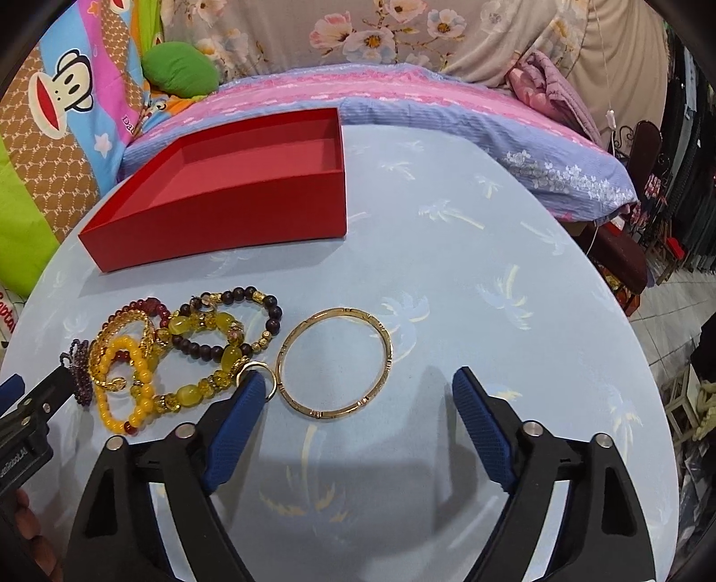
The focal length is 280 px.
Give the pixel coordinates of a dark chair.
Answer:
(626, 251)

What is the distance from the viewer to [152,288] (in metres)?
0.167

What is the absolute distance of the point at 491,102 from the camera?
0.582m

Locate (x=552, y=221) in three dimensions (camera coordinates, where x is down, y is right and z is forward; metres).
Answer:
(-0.080, 0.194, 0.221)

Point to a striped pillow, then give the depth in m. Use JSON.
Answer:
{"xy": [447, 103], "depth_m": 0.442}

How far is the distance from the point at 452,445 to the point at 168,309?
186 mm

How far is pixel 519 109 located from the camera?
61.1cm

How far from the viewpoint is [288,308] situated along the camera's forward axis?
0.509 ft

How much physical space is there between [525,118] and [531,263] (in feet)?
2.046

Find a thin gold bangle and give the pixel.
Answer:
(334, 361)

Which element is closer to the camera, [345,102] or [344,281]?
[344,281]

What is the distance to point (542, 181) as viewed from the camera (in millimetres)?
430

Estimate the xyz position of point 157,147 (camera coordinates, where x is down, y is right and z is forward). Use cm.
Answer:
(-30.9, -40.6, 38.2)

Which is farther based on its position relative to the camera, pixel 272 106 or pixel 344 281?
pixel 272 106

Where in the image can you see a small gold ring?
(264, 381)

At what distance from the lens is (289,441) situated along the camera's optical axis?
109 mm

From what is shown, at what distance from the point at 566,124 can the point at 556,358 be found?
104.5cm

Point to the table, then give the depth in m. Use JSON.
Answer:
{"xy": [514, 278], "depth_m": 0.169}

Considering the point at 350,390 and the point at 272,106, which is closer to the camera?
the point at 350,390

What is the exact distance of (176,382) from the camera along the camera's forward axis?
124 millimetres

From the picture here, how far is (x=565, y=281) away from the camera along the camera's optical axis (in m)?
0.168

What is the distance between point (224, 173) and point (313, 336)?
0.858 feet
